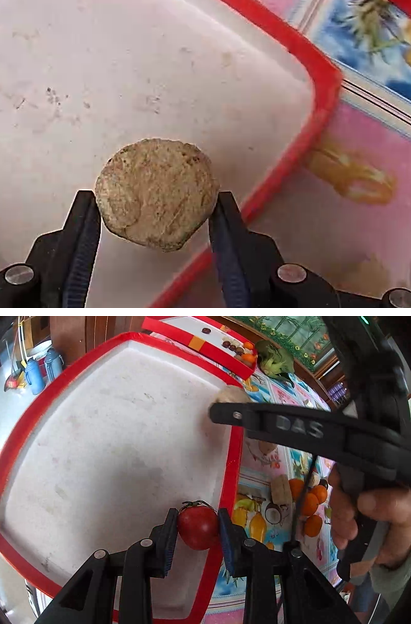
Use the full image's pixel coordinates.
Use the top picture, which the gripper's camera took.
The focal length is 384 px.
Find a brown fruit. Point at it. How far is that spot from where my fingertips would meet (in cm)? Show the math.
Where the fingertips would meet: at (155, 208), depth: about 12.9 cm
Brown fruit: at (156, 195), depth: about 10.5 cm
Forward = object depth - fingertip depth = 10.5 - 12.9 = -2.4 cm
Right of the fingertips: about 0.0 cm
Down from the fingertips: about -1.1 cm
Total distance = sqrt(forward^2 + right^2 + down^2) = sqrt((-2.4)^2 + 0.0^2 + (-1.1)^2) = 2.6 cm
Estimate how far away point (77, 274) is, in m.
0.085
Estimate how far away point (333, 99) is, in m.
0.151
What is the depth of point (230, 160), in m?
0.173
